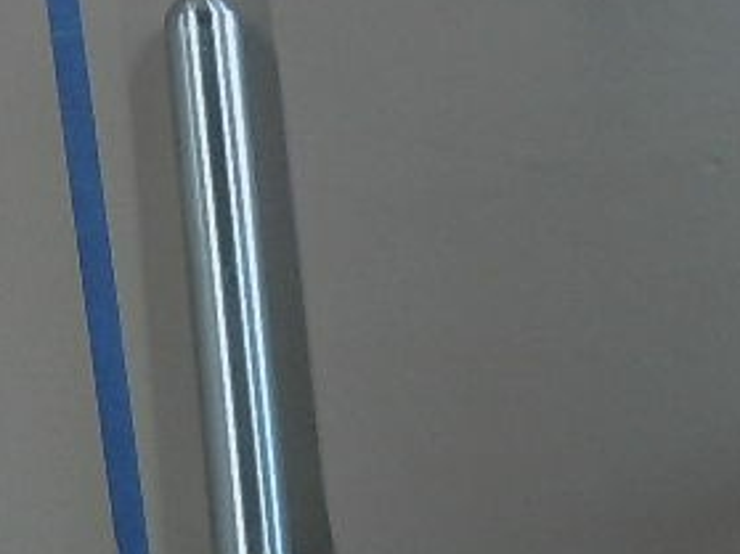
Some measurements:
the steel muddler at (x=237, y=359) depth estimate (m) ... 0.373
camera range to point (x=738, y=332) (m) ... 0.419
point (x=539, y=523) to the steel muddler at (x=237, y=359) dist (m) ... 0.115
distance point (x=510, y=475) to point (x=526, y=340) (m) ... 0.044
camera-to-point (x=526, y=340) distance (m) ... 0.405
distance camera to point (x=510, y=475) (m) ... 0.406
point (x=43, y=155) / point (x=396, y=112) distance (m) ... 0.112
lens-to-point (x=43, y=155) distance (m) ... 0.375
